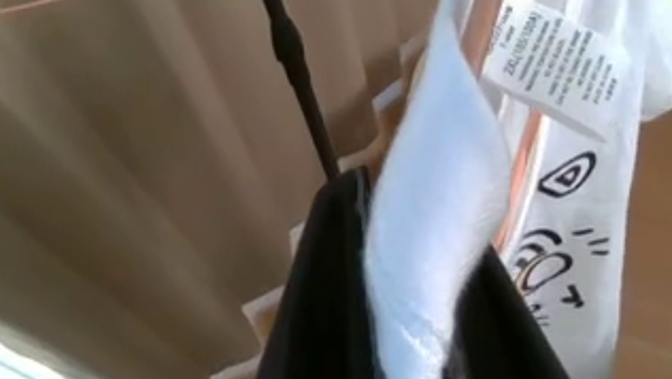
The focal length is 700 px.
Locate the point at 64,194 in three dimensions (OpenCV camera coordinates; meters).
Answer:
(-0.318, 0.007, 0.823)

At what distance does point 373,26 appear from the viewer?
57.65 inches

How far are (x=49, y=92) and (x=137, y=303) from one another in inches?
16.15

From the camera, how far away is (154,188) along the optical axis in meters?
1.056

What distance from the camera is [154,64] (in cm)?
90.3

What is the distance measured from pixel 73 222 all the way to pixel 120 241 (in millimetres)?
75

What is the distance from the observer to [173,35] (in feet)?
3.074

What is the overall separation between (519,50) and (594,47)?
0.058ft

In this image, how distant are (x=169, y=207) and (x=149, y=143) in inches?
5.70

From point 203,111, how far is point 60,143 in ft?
0.949

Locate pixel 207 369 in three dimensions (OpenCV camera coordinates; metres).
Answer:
(-0.251, 0.353, 1.355)

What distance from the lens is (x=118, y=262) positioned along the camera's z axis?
97.2cm

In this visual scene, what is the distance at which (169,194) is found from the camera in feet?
3.564

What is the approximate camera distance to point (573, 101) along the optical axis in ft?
0.470

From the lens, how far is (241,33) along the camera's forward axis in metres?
1.091

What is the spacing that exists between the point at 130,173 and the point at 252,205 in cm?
30.1

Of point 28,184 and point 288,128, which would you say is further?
point 288,128

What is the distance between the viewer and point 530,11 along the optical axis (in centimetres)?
13.7

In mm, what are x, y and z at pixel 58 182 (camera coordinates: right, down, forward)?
(-318, -8, 803)
